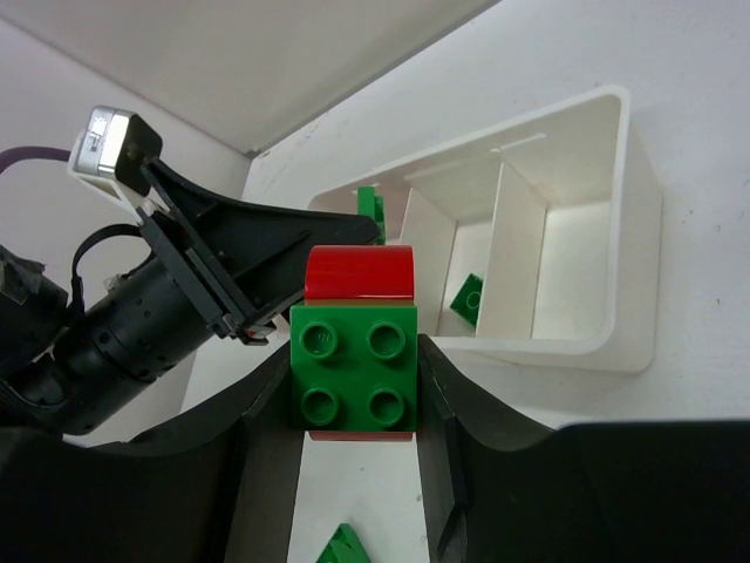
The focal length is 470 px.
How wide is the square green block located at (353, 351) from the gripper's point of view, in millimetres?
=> To fit around the square green block located at (353, 351), the fingers should spread 32 mm.
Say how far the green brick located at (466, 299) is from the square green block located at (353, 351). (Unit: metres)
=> The 3D distance between the green brick located at (466, 299) and the square green block located at (353, 351) comes to 0.24 m.
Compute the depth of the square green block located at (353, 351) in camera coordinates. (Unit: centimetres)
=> The square green block located at (353, 351) has a depth from the camera of 12 cm.
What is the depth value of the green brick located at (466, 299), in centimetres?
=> The green brick located at (466, 299) sits 35 cm from the camera.
